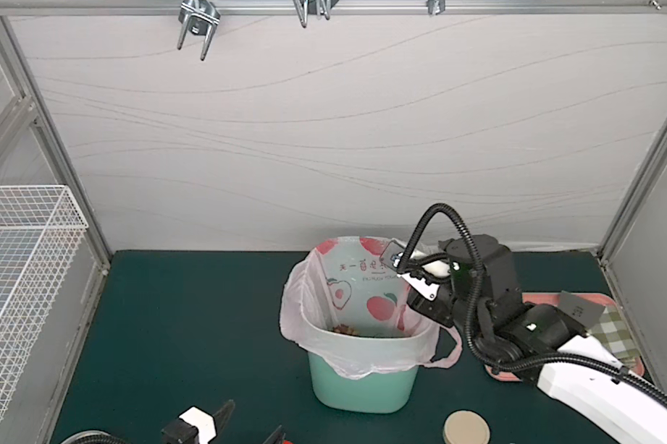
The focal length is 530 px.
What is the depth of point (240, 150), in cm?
106.9
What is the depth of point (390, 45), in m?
0.91
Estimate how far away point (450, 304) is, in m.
0.66
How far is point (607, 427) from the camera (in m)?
0.51
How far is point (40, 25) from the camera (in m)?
0.87
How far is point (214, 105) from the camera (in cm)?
98.3
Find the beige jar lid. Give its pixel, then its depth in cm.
(465, 429), 94.2 cm
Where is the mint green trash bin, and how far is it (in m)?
(390, 390), 0.933 m
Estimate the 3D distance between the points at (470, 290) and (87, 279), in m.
0.96
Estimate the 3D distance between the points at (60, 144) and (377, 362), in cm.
74.9
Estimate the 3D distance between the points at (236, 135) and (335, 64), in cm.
24.6
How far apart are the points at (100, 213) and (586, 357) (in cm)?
104.3
